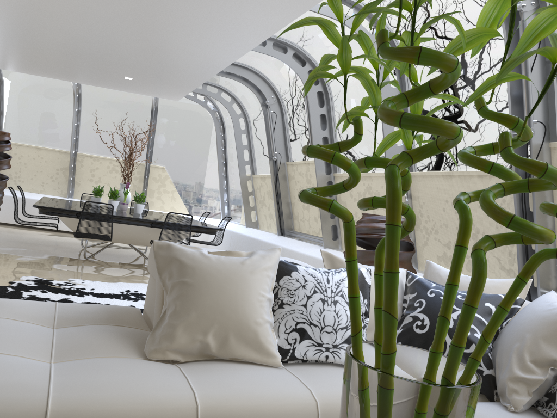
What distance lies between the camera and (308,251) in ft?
21.2

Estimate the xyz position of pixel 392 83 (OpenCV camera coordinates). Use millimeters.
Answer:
(240, -265, 1014)

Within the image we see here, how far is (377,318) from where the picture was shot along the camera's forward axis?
82cm

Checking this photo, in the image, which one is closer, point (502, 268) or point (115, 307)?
point (115, 307)

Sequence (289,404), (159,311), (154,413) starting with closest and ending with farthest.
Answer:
1. (154,413)
2. (289,404)
3. (159,311)

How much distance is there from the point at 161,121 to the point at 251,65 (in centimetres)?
376

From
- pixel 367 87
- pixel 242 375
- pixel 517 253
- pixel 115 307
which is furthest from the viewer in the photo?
pixel 517 253

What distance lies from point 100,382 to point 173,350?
15.2 inches

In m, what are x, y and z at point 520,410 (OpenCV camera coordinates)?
(0.94, 0.78, 1.87)

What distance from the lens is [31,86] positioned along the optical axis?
9.82m

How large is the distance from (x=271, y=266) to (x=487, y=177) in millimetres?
2650

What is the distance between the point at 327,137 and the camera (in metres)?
6.48

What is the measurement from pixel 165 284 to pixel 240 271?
13.8 inches

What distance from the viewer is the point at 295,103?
726cm

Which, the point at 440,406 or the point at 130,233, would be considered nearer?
the point at 440,406

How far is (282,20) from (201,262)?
3149mm

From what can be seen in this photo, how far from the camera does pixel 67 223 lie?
6.51 metres

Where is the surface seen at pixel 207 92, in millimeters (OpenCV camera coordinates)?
(-1300, -2136, 8833)

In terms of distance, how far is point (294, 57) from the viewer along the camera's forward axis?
622 cm

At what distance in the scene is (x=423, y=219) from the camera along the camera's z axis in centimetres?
492

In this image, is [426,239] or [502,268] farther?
[426,239]

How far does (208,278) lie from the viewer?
2062 millimetres

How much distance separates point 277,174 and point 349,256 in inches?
274
